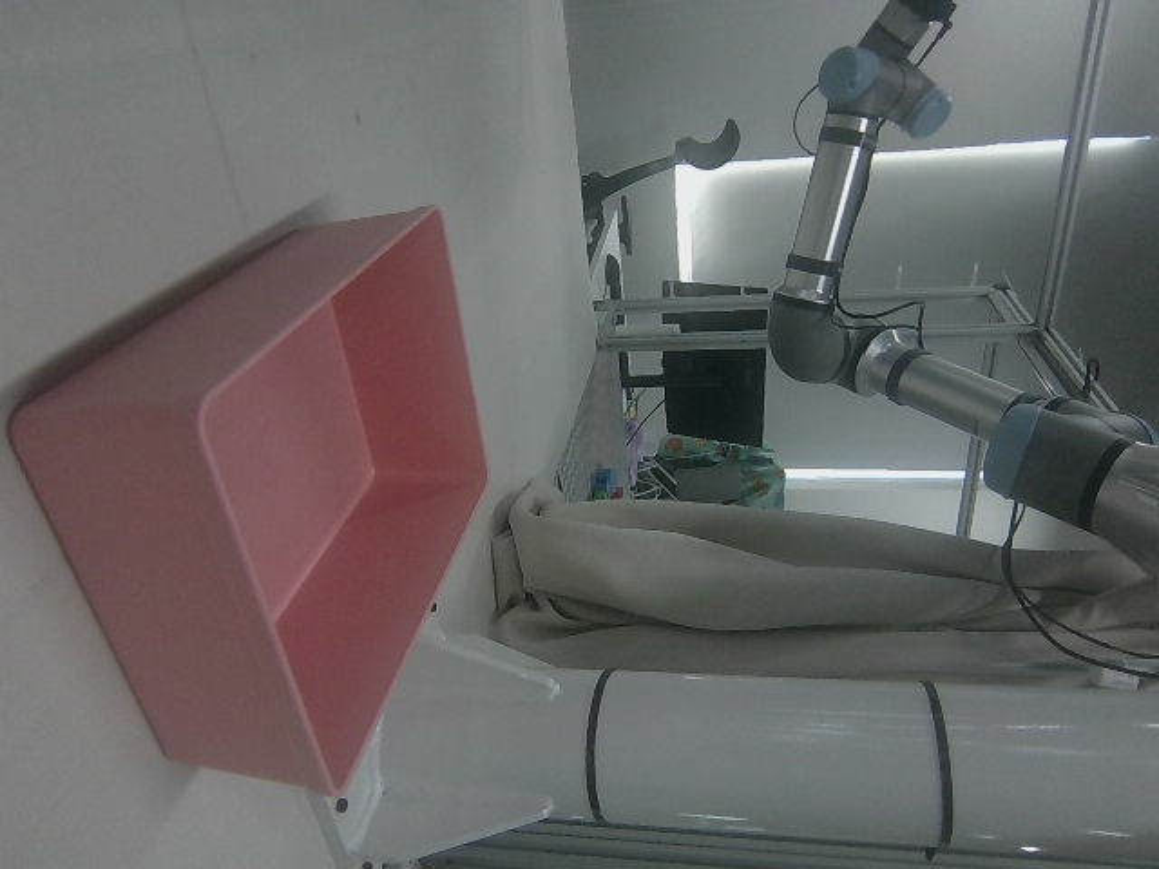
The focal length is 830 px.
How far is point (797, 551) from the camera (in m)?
1.10
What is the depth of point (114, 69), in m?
0.43
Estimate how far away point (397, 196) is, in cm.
78.4
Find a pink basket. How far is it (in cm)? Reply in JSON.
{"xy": [259, 475], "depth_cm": 55.4}
